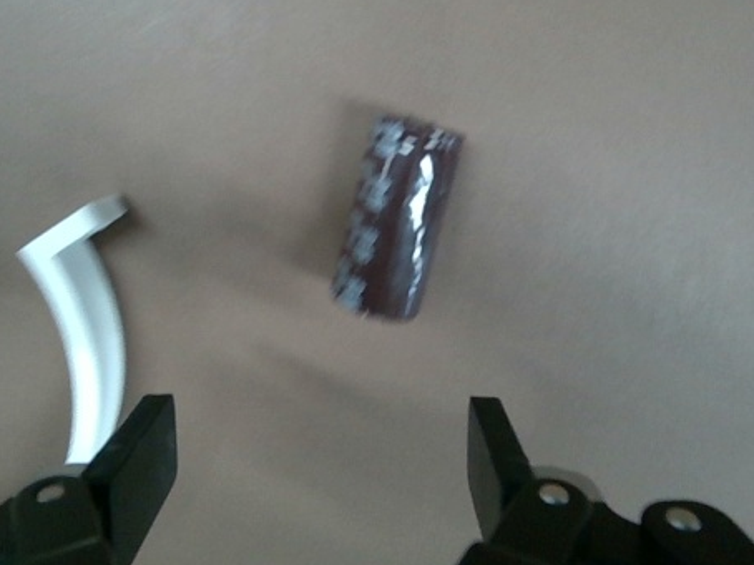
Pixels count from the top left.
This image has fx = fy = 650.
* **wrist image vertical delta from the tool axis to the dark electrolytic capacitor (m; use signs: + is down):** -0.054
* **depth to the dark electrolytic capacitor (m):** 0.196
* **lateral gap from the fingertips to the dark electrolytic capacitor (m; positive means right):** 0.022
